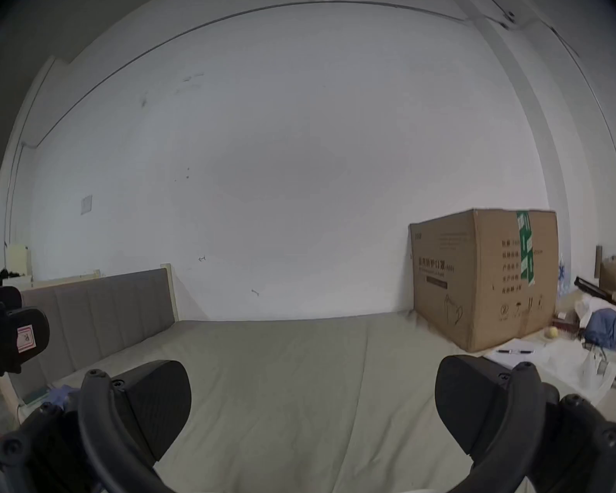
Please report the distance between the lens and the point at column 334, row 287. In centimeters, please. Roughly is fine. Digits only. 121
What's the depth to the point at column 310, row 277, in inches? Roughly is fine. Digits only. 48
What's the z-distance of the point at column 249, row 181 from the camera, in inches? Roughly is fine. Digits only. 49
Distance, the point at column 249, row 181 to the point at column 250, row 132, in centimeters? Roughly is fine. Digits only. 33
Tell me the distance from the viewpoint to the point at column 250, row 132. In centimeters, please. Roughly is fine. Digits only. 125
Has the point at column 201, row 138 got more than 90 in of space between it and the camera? no
